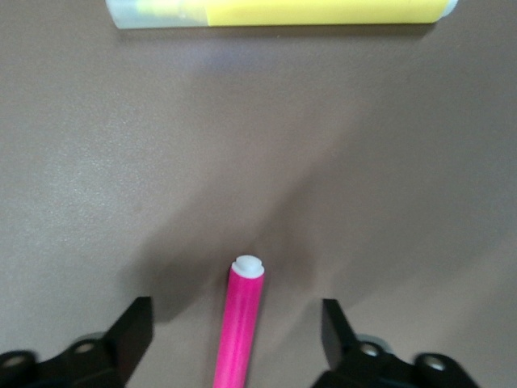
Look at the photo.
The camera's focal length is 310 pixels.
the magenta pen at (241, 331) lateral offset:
Right: 0.2 cm.
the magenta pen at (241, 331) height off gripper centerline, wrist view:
Down: 0.4 cm.
